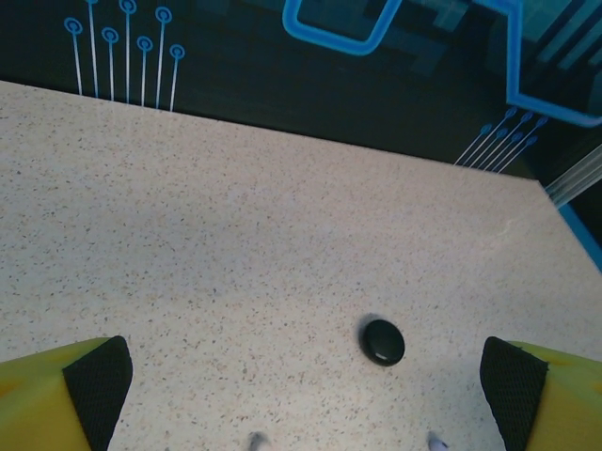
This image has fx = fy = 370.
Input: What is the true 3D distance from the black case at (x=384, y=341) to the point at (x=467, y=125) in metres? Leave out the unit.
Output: 0.416
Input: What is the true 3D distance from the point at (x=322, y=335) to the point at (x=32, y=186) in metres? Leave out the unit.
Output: 0.332
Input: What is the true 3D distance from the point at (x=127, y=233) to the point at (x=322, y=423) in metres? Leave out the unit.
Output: 0.264
